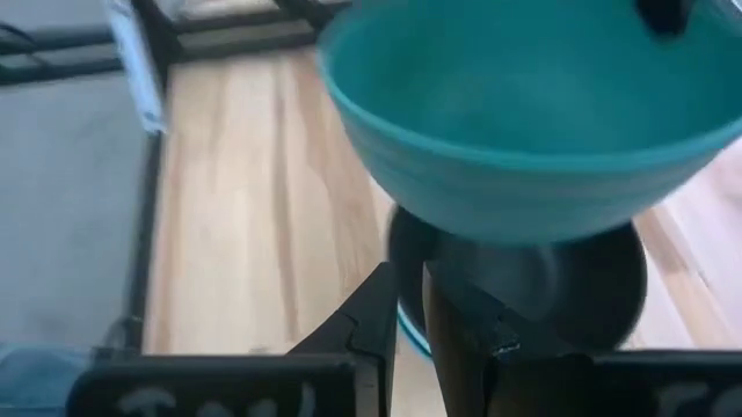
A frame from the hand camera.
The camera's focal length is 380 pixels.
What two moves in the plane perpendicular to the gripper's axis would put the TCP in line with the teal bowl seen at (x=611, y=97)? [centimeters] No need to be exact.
right 11 and up 4
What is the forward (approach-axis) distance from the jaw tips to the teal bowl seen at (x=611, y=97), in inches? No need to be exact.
4
